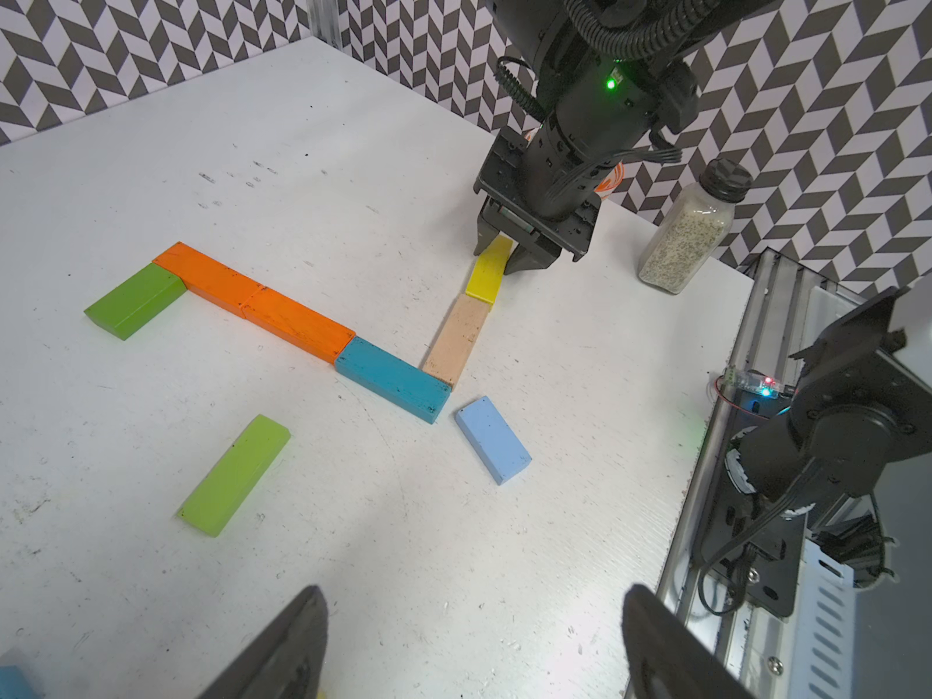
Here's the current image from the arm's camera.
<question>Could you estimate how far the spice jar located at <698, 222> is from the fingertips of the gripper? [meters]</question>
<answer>0.379</answer>
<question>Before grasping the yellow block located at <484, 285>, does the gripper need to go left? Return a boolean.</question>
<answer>false</answer>
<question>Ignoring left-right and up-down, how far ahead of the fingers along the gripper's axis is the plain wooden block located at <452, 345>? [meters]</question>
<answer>0.246</answer>
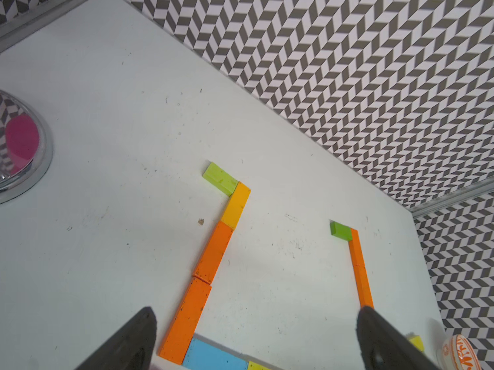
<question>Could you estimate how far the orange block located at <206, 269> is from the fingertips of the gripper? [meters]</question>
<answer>0.240</answer>
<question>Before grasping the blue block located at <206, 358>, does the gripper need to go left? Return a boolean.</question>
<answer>true</answer>
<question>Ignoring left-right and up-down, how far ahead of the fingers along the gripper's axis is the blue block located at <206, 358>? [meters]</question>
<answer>0.094</answer>
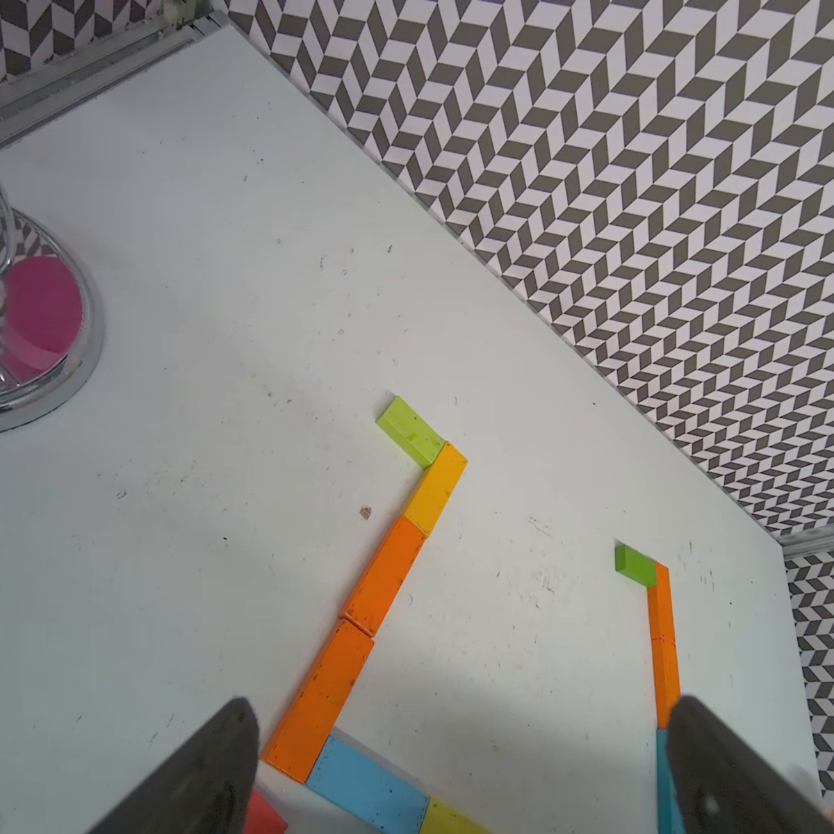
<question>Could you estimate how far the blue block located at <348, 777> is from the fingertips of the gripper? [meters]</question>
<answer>0.262</answer>
